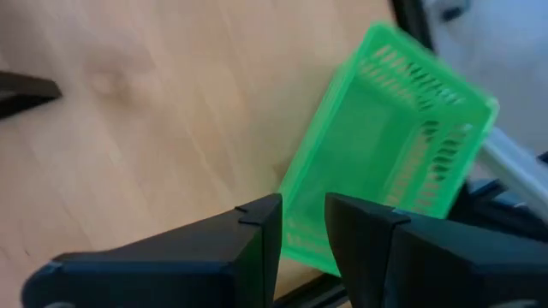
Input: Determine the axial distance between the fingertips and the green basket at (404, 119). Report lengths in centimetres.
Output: About 14 centimetres.
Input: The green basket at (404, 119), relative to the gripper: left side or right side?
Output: Right.
